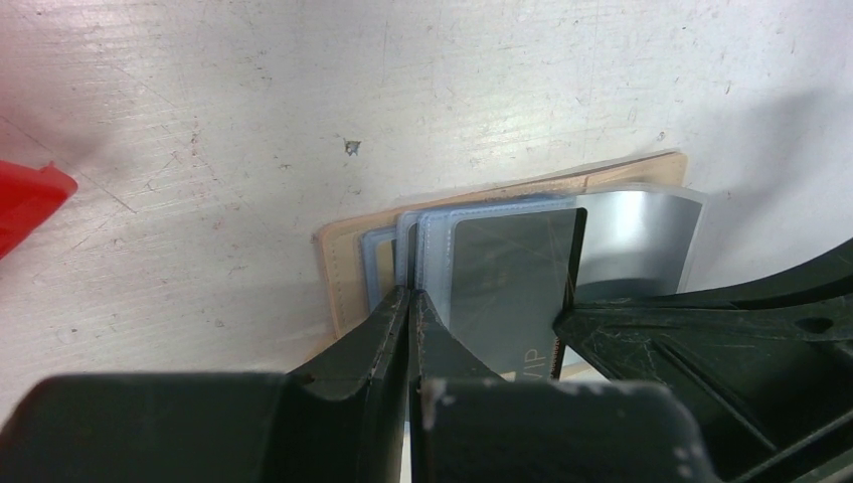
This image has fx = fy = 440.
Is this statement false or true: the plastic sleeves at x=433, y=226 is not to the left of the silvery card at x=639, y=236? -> false
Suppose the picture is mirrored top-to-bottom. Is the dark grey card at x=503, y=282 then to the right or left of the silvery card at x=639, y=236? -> left
